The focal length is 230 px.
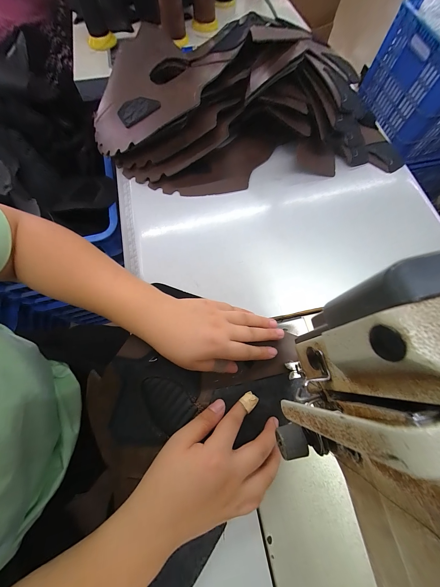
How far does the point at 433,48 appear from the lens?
2.375 ft

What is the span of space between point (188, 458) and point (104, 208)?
530mm

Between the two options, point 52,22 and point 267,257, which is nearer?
point 267,257

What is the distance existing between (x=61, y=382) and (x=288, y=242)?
0.500 metres

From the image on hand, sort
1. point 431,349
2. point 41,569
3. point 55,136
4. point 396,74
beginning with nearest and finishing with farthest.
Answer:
1. point 431,349
2. point 41,569
3. point 55,136
4. point 396,74

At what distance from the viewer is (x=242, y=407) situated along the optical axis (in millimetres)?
255

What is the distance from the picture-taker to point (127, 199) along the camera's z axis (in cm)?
38.3

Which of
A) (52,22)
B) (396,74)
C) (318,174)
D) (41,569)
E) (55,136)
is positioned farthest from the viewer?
(396,74)

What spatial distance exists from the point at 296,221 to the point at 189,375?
348mm

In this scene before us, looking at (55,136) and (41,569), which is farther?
(55,136)

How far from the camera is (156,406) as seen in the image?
0.272 meters

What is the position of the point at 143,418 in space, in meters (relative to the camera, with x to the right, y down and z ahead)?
(-0.092, 0.150, 0.271)

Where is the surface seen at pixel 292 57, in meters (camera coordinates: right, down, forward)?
(0.096, -0.315, 0.301)

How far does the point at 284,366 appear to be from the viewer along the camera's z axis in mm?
286

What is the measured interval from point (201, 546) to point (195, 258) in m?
0.437

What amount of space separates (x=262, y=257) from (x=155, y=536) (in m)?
0.459

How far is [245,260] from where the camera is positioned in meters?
0.521

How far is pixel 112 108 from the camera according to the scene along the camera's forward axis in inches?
15.24

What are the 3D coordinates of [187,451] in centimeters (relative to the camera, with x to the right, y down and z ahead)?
(-3.0, 14.8, 21.1)

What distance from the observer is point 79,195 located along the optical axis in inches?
20.07

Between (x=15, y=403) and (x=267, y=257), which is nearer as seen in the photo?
(x=15, y=403)

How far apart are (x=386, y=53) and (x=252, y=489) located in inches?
55.83

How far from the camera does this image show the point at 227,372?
0.919ft
